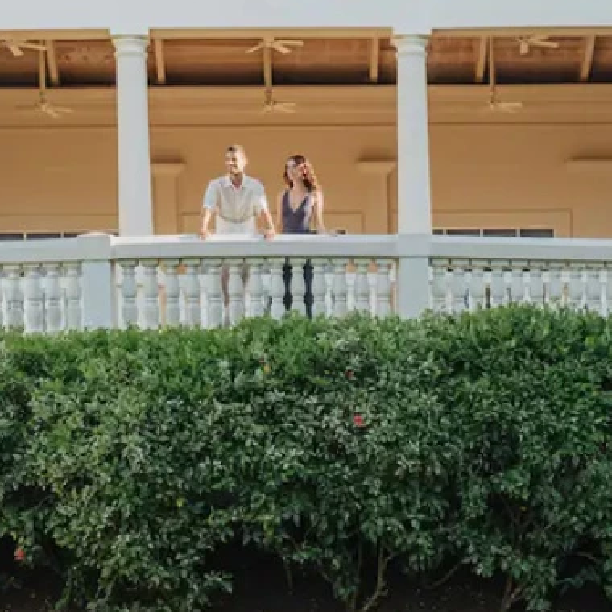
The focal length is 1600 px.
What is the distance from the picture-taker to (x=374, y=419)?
11.4 meters

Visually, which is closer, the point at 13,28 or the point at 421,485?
the point at 421,485

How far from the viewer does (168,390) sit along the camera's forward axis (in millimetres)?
11419

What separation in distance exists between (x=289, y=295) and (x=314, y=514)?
6.86ft

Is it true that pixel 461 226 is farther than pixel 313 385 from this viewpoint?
Yes

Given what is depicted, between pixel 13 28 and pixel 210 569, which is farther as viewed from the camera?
pixel 13 28

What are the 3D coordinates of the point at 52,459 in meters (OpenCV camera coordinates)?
(-1.81, 1.10, 11.40)

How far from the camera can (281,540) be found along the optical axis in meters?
11.5

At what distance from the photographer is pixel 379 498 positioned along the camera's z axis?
11.4 metres

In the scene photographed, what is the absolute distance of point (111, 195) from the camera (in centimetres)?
2817

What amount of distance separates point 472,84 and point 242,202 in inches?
564

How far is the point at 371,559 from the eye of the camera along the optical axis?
12.4 meters

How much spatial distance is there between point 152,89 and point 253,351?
16640 mm

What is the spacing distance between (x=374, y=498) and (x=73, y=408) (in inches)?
88.6

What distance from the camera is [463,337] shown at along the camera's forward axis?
1179 cm

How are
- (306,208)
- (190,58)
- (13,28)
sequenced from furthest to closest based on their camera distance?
(190,58)
(13,28)
(306,208)

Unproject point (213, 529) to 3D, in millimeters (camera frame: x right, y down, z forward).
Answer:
(-660, 1589, 11417)

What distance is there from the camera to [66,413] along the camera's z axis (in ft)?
37.7

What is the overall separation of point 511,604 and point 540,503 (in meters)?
1.09

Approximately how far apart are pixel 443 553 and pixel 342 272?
2.36 metres

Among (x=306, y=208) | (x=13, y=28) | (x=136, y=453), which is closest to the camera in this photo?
(x=136, y=453)

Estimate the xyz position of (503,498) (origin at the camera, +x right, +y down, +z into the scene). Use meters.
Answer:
(1.44, 1.41, 11.76)

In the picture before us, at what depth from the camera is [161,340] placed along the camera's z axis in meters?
11.8
